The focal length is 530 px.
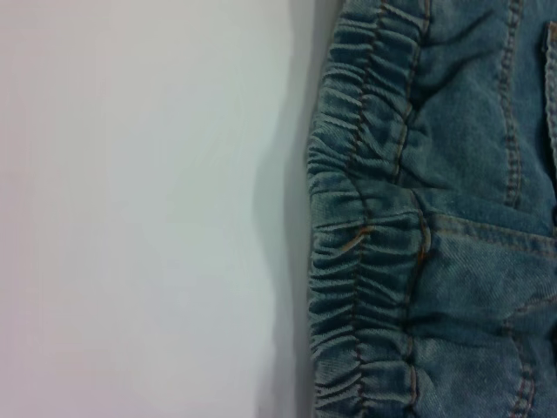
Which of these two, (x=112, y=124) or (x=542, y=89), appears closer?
(x=112, y=124)

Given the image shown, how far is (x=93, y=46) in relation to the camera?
0.593 feet

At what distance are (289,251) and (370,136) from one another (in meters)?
0.06

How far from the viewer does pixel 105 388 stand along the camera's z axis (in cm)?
16.7

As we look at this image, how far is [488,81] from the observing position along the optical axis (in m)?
0.24

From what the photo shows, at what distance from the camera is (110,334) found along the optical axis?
0.17 m

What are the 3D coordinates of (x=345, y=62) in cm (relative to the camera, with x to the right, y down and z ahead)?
(3.0, -6.1, 21.7)

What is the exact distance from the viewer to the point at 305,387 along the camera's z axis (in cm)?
20.0

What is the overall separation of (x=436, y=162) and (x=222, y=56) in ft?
0.33

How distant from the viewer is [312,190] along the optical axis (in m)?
0.21

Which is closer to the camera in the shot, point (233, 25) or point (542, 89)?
point (233, 25)

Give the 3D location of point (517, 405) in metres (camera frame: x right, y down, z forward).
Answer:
(0.104, 0.083, 0.227)

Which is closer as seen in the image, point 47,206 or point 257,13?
point 47,206

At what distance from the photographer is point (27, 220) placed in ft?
0.54

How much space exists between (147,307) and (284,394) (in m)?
0.06

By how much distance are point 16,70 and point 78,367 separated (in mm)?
95

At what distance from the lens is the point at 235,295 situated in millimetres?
191

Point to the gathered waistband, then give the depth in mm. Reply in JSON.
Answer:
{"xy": [365, 261], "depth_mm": 207}
